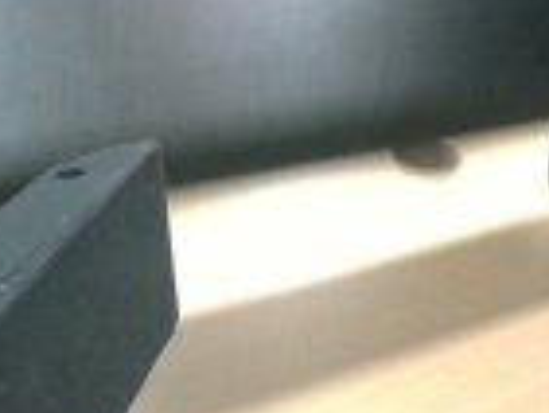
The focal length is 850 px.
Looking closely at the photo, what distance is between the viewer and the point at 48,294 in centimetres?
8.1

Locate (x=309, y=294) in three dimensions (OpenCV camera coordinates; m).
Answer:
(0.020, 0.045, 0.453)

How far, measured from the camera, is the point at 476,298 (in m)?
0.45

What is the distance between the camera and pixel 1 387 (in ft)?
0.24

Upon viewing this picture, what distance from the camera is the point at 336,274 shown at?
47.2 centimetres

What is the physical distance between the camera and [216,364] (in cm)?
40.1

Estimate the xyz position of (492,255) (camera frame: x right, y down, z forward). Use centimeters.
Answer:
(12.8, 2.9, 48.8)

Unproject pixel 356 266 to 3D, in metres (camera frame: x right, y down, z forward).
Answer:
(0.047, 0.033, 0.477)

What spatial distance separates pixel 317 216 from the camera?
0.53 meters

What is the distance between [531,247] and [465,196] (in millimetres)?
76

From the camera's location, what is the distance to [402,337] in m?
0.42

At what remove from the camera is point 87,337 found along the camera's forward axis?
8.8cm

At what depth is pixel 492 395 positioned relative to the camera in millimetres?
374
